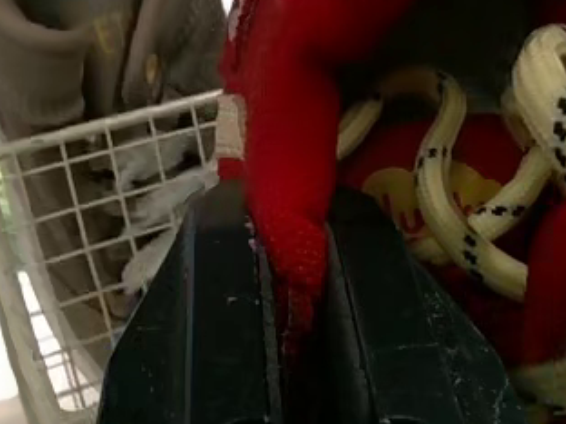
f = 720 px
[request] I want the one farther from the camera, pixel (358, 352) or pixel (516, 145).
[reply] Pixel (516, 145)
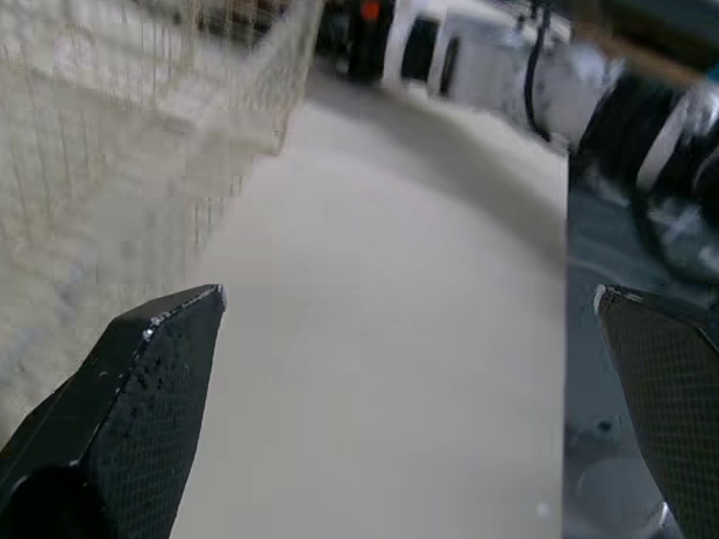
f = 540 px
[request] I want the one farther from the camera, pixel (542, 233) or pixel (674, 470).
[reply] Pixel (542, 233)
